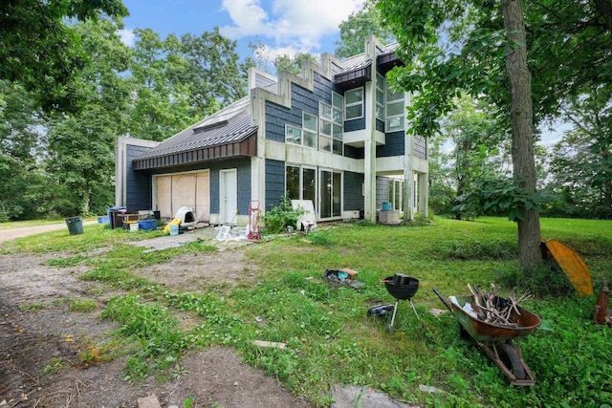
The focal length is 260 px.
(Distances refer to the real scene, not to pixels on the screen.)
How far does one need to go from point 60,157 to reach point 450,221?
22.9 m

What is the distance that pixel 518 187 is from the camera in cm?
373

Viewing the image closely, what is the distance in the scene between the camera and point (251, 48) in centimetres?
2484

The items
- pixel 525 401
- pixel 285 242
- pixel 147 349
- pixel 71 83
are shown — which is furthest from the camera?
pixel 285 242

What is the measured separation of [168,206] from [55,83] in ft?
26.0

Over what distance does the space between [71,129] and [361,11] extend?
2250 cm

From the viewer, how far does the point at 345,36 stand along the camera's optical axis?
23.1 m

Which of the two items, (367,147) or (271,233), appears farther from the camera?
(367,147)

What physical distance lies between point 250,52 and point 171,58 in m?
7.05

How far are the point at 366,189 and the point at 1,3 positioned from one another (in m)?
10.9

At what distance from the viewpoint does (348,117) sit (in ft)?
40.3

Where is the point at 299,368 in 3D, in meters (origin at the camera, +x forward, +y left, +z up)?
(2.07, 0.05, -1.30)

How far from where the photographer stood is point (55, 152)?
1788cm

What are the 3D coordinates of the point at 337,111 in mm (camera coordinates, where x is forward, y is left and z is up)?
(11984, -1422, 4244)

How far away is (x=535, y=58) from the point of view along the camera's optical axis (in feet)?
17.2

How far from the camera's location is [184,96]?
21.0 metres

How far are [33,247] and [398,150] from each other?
43.3ft

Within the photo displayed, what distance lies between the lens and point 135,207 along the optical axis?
12219 mm

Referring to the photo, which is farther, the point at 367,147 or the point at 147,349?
the point at 367,147

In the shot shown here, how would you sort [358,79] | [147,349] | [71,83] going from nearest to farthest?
[147,349], [71,83], [358,79]

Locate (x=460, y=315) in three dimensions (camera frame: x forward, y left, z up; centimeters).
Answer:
(228, -134, -97)

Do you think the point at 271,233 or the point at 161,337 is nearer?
the point at 161,337

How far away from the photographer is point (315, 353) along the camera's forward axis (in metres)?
2.26
